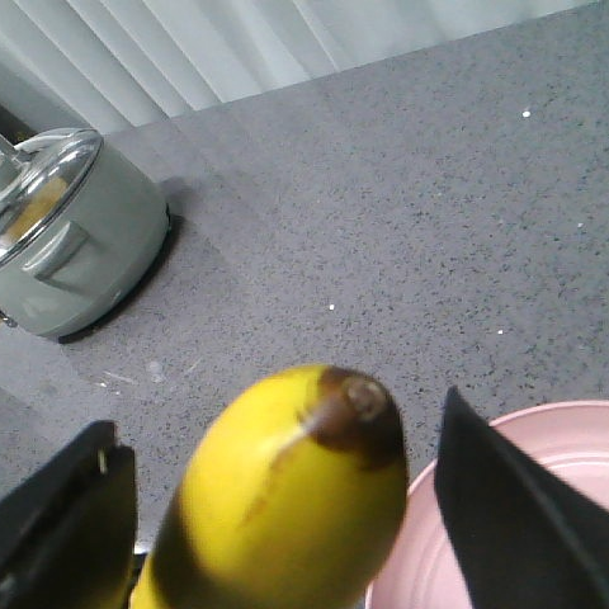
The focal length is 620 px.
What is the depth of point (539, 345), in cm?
37.7
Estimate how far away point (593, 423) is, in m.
0.309
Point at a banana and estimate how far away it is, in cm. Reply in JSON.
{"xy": [286, 513], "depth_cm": 9.4}
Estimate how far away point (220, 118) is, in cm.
94.9
